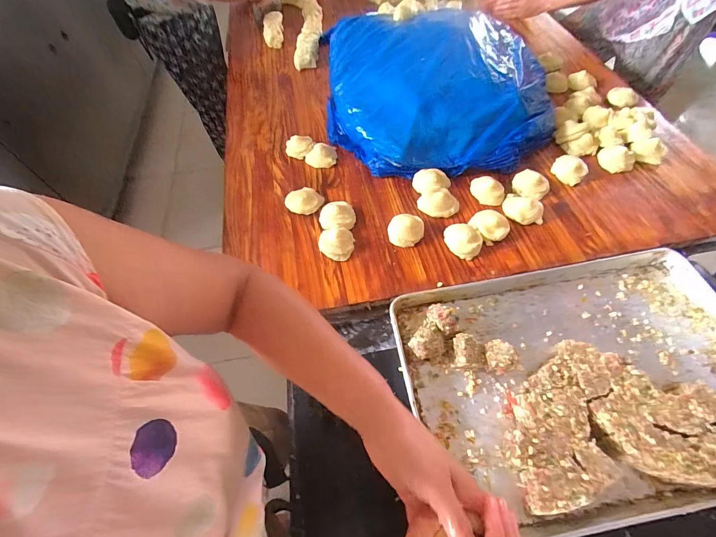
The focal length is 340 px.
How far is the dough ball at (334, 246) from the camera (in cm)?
73.4
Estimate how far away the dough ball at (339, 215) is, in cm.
77.7
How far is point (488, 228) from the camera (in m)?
0.732
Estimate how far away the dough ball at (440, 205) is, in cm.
78.7
